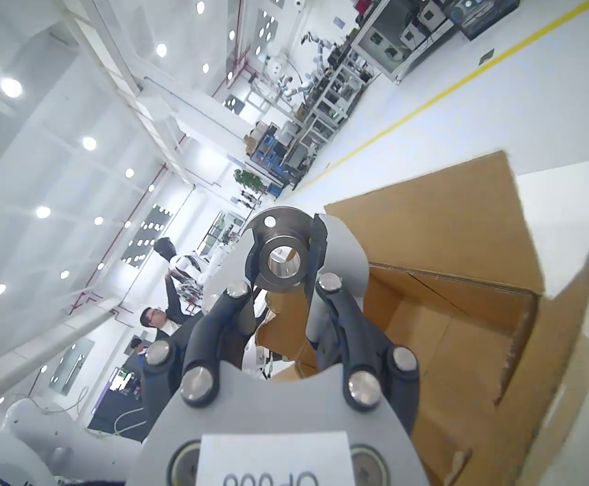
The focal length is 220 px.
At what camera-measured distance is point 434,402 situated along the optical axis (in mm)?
335

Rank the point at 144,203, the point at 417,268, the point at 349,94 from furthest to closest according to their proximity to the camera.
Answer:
1. the point at 144,203
2. the point at 349,94
3. the point at 417,268

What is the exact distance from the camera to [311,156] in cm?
545.7

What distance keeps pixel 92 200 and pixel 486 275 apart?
6795 millimetres

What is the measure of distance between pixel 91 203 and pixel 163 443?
6800 millimetres

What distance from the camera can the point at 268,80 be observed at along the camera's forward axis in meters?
5.876

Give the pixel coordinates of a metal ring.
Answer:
(280, 241)

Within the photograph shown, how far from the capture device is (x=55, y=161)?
337.0 centimetres

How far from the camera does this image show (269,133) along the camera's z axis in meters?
5.343

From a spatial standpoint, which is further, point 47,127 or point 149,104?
point 149,104

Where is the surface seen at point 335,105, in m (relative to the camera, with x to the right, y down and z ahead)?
(0.824, -2.813, 4.398)

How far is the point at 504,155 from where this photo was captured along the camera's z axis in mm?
146

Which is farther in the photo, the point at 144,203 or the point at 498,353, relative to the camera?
the point at 144,203

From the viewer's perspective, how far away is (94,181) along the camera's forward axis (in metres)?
4.516

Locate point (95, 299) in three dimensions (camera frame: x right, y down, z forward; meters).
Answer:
(-6.303, 1.798, 6.577)

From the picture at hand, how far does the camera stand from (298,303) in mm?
420

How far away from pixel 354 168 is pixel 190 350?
9.986ft

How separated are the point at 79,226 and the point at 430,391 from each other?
6935 millimetres
